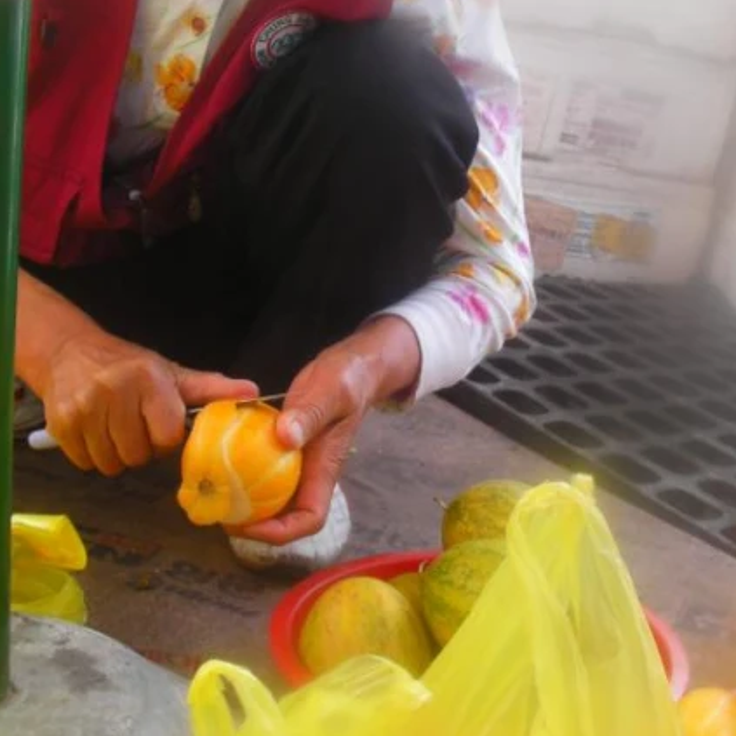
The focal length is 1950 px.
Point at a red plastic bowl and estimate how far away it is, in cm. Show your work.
Location: (406, 566)
Opposite edges: (281, 601), (681, 642)
Apparent span = √((681 − 281)² + (642 − 601)²) = 402 px
Physical span ≈ 30.7 cm
Distance = focal length × physical span / apparent span = 1950 × 30.7 / 402 = 148.9 cm
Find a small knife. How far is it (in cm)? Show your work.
Location: (47, 441)
Opposite edges: (26, 441), (284, 395)
Apparent span = √((284 − 26)² + (441 − 395)²) = 262 px
Physical span ≈ 23.7 cm
Distance = focal length × physical span / apparent span = 1950 × 23.7 / 262 = 176.4 cm
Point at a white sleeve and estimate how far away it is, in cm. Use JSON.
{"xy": [493, 197], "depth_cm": 168.8}
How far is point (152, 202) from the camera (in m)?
1.65
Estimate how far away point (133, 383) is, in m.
1.45
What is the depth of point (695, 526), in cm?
195.2
